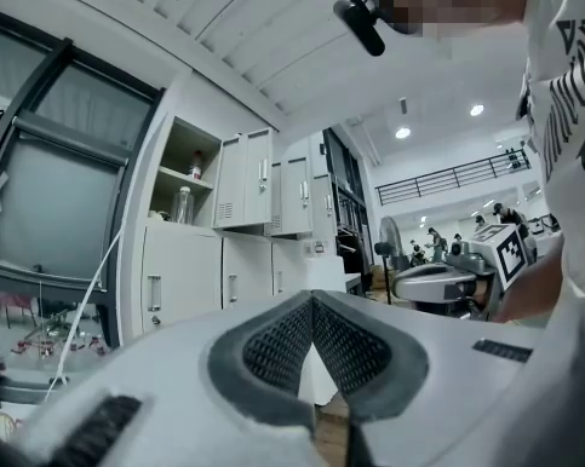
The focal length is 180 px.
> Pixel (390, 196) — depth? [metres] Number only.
6.008
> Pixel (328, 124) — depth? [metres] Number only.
1.654
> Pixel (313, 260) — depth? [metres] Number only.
1.259
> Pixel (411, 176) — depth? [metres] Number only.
5.515
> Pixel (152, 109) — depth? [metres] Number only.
1.064
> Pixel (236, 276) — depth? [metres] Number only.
0.760
